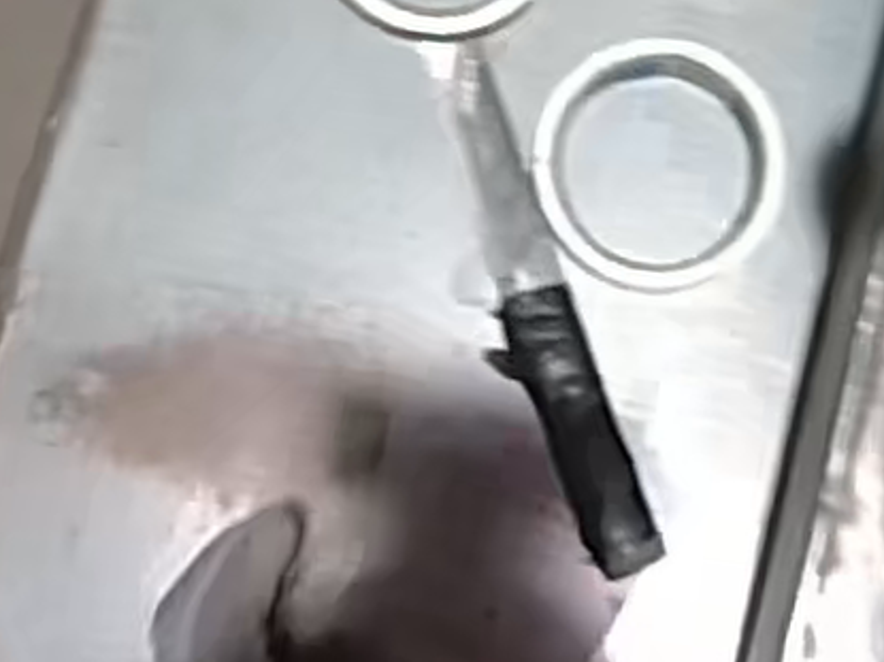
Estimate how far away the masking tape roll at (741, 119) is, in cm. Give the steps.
Edges: (530, 161), (788, 161)
True size across the view ≈ 9.5 cm
Apparent size = 788 − 530 = 258 px
Focal length ≈ 1630 px
Depth = focal length × true size / apparent size = 1630 × 9.5 / 258 = 60.0 cm
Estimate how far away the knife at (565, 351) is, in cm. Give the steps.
Edges: (446, 74), (629, 584)
True size across the view ≈ 19.8 cm
Apparent size = √((629 − 446)² + (584 − 74)²) = 542 px
Depth = focal length × true size / apparent size = 1630 × 19.8 / 542 = 59.5 cm
